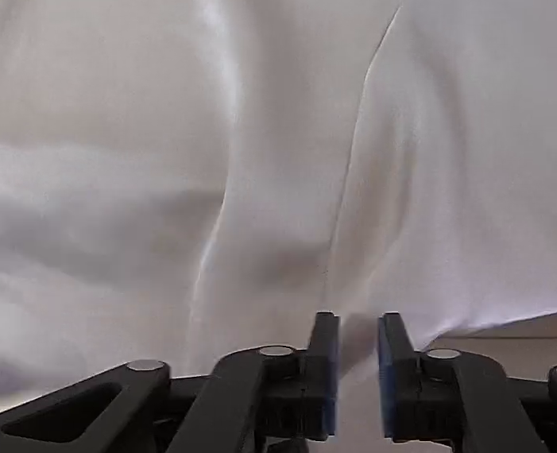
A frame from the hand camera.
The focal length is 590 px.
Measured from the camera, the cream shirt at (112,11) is 25.3 cm away.
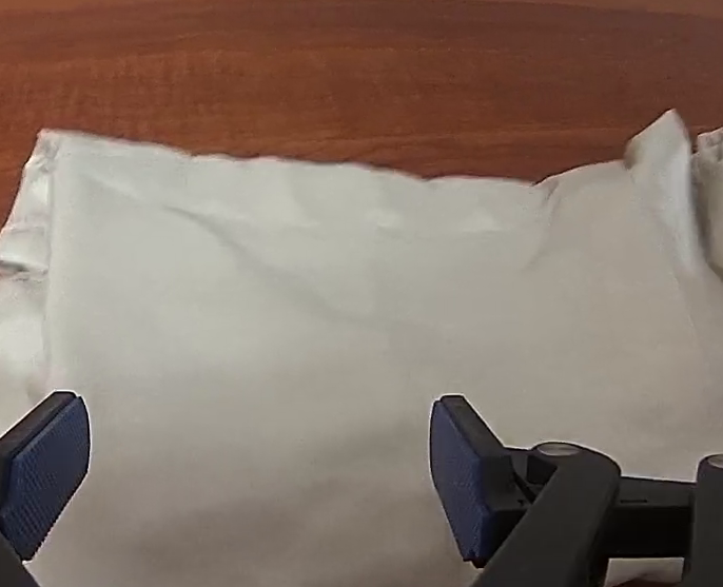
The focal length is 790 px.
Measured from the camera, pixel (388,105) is 41.1 cm away.
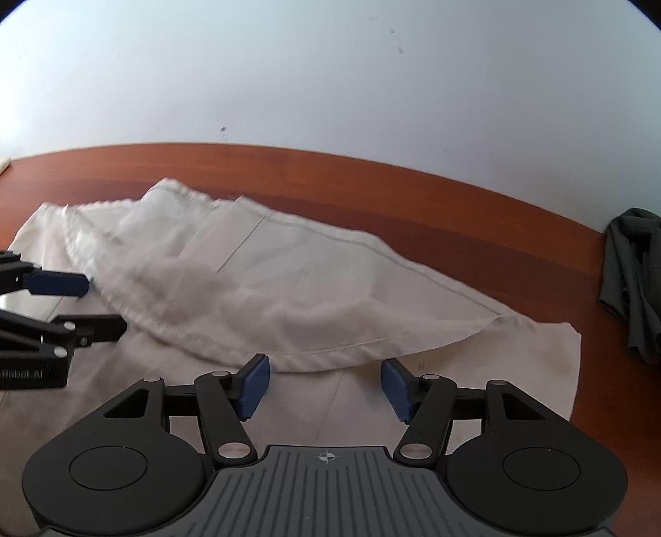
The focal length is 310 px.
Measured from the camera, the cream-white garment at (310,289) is 20.7 cm away.
